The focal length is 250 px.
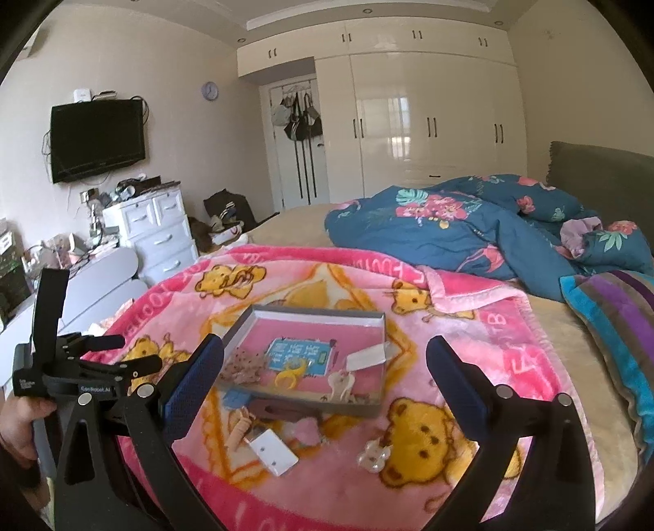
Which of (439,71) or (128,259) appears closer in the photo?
(128,259)

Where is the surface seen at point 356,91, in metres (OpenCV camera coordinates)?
(0.341, -1.921, 2.216)

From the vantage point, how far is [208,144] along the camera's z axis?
2158mm

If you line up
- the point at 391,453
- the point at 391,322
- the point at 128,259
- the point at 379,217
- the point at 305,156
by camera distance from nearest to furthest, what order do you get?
the point at 391,453
the point at 391,322
the point at 379,217
the point at 128,259
the point at 305,156

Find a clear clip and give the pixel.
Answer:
[374, 456]

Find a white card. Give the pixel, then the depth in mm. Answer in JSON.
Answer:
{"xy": [274, 451], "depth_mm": 262}

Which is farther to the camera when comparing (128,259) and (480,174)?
(480,174)

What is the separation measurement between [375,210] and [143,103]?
1953 mm

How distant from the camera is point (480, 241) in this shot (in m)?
0.620

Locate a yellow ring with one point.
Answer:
(288, 376)

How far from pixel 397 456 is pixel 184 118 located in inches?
103.50

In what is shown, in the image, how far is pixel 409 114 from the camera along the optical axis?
86.63 inches

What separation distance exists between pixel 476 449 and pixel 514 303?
1.347ft

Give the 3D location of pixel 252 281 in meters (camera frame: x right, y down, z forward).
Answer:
(-0.222, 0.041, 0.748)

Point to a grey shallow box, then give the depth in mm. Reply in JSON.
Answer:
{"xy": [241, 323], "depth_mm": 520}

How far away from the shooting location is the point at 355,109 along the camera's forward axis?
2319 mm

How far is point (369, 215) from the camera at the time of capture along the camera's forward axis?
0.804 metres

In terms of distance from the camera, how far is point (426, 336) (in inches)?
18.05

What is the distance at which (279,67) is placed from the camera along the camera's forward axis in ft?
7.530

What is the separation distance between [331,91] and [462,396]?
2973 mm

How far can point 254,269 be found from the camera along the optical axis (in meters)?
0.781
